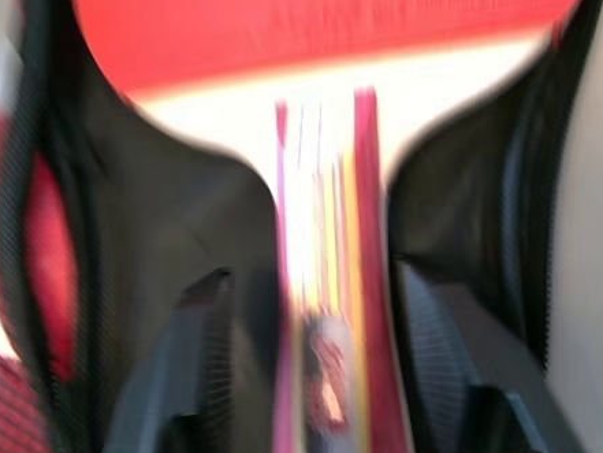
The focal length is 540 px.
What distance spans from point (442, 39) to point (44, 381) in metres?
0.148

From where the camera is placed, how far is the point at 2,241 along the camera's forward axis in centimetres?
17.0

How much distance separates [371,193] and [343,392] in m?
0.044

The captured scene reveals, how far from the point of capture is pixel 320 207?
0.400 ft

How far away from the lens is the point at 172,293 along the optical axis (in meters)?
0.159

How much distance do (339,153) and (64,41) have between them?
0.111m

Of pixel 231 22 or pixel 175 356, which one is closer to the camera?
pixel 175 356

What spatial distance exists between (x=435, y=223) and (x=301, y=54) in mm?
53

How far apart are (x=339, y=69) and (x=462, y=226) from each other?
5.2cm

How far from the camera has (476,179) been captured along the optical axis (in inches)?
5.43

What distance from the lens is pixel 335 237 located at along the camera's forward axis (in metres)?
0.120

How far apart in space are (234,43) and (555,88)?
8.3 cm

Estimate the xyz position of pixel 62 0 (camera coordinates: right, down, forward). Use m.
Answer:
(-0.077, -0.073, 0.179)

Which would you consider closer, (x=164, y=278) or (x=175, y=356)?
(x=175, y=356)

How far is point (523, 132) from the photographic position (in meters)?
0.139

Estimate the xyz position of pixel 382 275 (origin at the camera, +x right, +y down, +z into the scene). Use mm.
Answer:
(18, 11, 121)

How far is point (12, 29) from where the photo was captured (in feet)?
0.608

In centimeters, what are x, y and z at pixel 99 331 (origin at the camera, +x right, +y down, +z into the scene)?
(-6.2, 3.2, 16.5)

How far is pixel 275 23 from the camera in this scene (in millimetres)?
132

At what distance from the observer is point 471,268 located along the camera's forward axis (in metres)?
0.140
